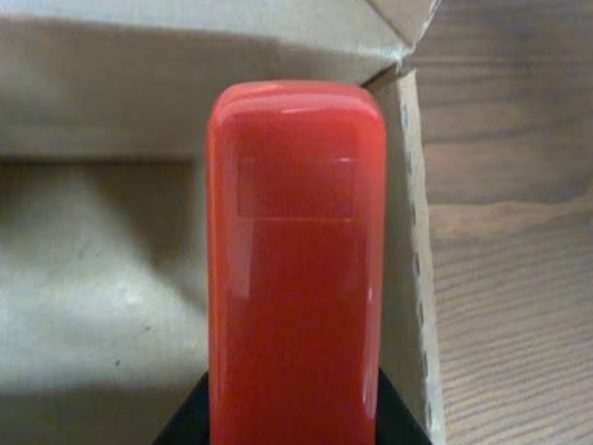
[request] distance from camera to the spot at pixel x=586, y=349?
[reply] approximately 10.0 inches
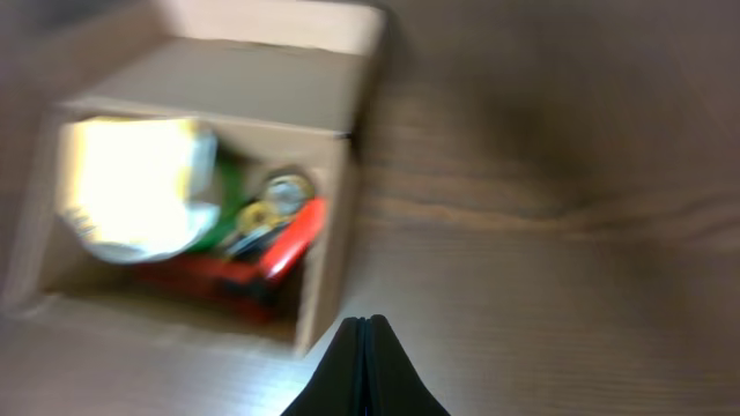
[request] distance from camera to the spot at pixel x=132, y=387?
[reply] approximately 12.8 inches
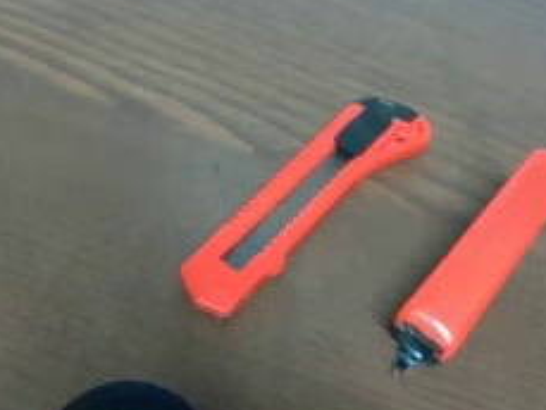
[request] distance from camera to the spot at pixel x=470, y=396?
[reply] approximately 10.6 inches
